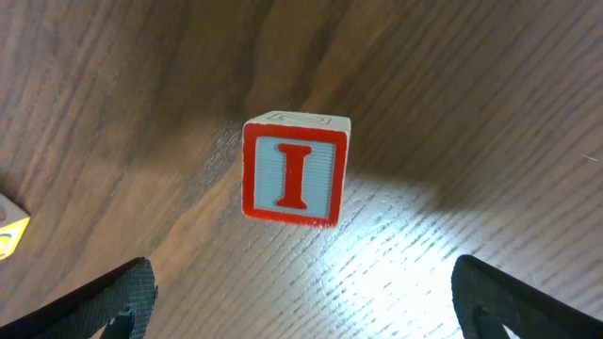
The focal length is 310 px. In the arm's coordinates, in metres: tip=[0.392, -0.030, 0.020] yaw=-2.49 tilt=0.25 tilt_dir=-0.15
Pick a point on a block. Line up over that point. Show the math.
Block: pixel (296, 142)
Spot straight below the gripper: (312, 235)
Offset right in the image ≈ -0.001 m
Offset up in the image ≈ 0.043 m
Image right, in the arm's axes = (cos(yaw), sin(yaw)) = (cos(-2.49), sin(-2.49)) = (-0.795, -0.606)
Image up, in the arm's axes = (-sin(yaw), cos(yaw)) = (0.606, -0.795)
Move = offset right × image right + offset up × image up = -0.001 × (-0.795, -0.606) + 0.043 × (0.606, -0.795) = (0.027, -0.034) m
Target = tip + move = (0.392, -0.030) + (0.027, -0.034) = (0.419, -0.064) m
Distance to move = √(0.027² + (-0.034)²) = 0.043 m
Lined up to begin with (within 0.02 m)? 0.043 ≥ 0.02, so no
